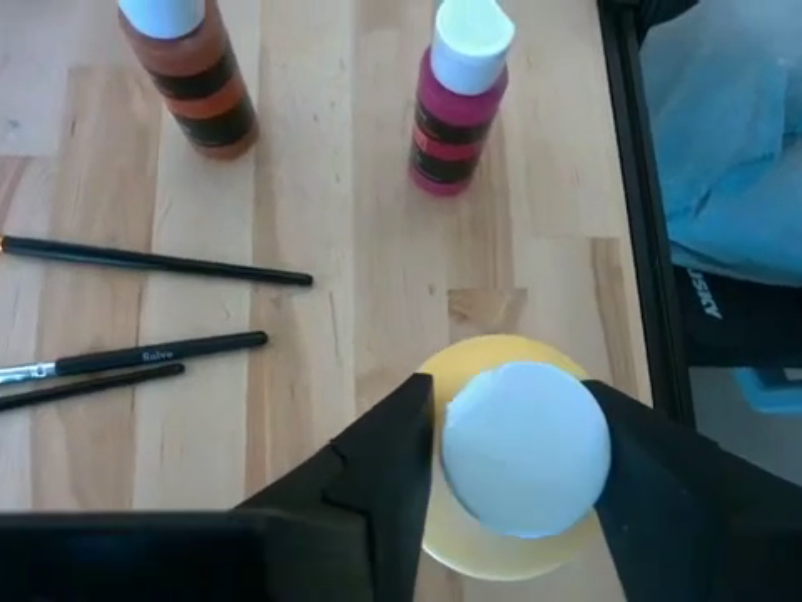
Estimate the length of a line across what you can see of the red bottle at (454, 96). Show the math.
Real span ≈ 3.1 cm
Endpoints: (416, 91), (497, 102)
Apparent span = √((497 − 416)² + (102 − 91)²) = 82 px
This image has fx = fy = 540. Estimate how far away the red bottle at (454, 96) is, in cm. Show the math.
Depth = focal length × real span ÷ apparent span = 540 × 3.1 ÷ 82 = 20.4 cm
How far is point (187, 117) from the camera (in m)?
0.224
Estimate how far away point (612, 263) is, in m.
0.276
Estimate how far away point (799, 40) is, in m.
0.376
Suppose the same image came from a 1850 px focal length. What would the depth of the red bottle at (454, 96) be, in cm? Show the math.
Depth = focal length × real span ÷ apparent span = 1850 × 3.1 ÷ 82 = 69.9 cm
